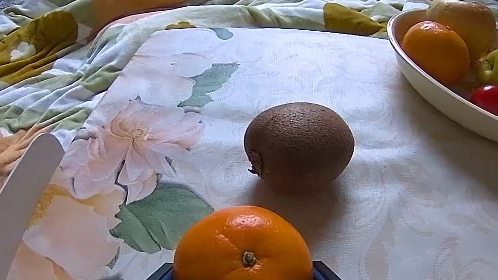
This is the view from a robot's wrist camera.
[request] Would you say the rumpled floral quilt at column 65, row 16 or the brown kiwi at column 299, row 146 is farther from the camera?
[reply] the rumpled floral quilt
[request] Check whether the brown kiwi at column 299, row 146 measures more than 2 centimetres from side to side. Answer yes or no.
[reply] yes
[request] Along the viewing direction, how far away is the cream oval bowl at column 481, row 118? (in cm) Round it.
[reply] 19 centimetres
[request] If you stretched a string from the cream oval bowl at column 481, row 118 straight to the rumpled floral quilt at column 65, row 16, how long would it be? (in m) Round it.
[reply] 0.89 metres
